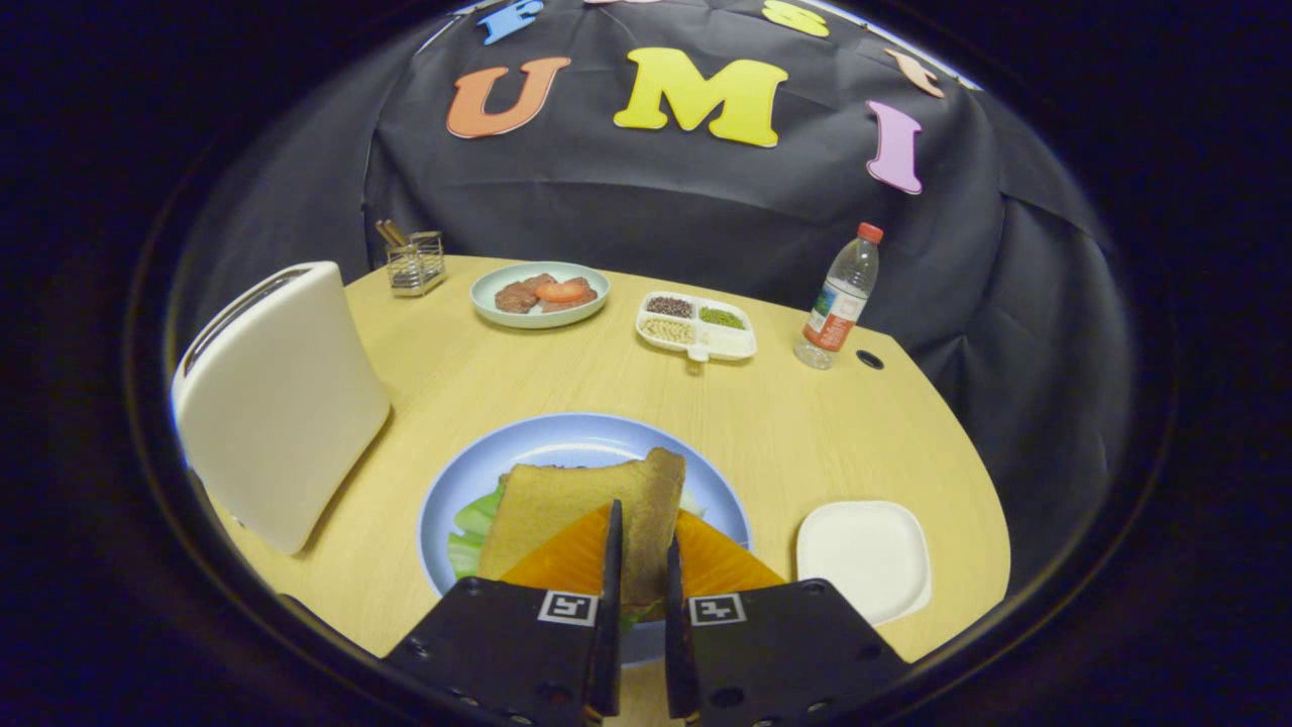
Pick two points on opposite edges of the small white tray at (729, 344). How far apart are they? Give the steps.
Real size ≈ 16.6 cm
Opposite edges: (637, 317), (755, 340)
Apparent size = √((755 − 637)² + (340 − 317)²) = 120 px
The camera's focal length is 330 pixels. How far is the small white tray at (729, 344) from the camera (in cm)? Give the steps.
Distance from the camera = focal length × real size / apparent size = 330 × 16.6 / 120 = 45.7 cm
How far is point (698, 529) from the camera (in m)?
0.12
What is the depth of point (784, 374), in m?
0.40
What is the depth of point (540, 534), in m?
0.13
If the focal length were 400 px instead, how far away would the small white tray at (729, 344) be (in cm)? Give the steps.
Distance from the camera = focal length × real size / apparent size = 400 × 16.6 / 120 = 55.3 cm
